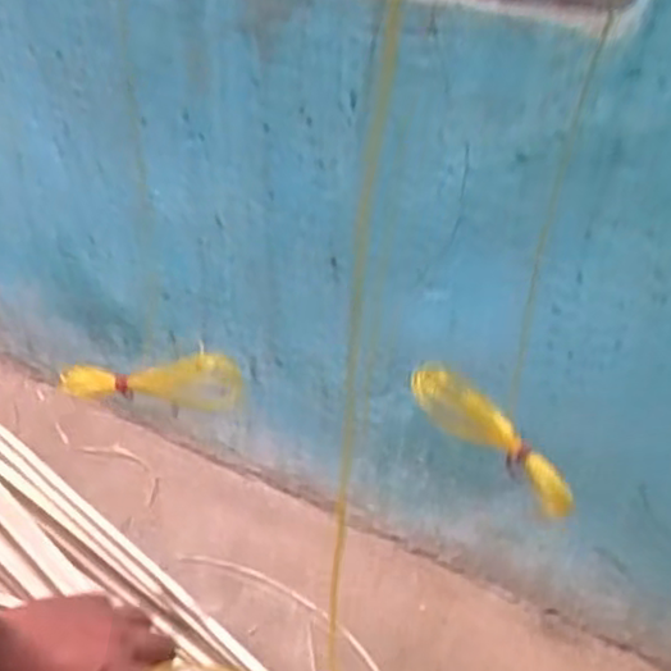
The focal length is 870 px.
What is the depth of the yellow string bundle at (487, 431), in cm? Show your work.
Edges: (412, 371), (573, 505)
True size ≈ 9.4 cm
Size in pixels = √((573 - 412)² + (505 - 371)²) = 209 px
Depth = focal length × true size / size in pixels = 870 × 9.4 / 209 = 39.1 cm
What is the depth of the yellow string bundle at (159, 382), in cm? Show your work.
Edges: (59, 381), (243, 381)
True size ≈ 9.5 cm
Size in pixels = 243 - 59 = 184 px
Depth = focal length × true size / size in pixels = 870 × 9.5 / 184 = 44.9 cm
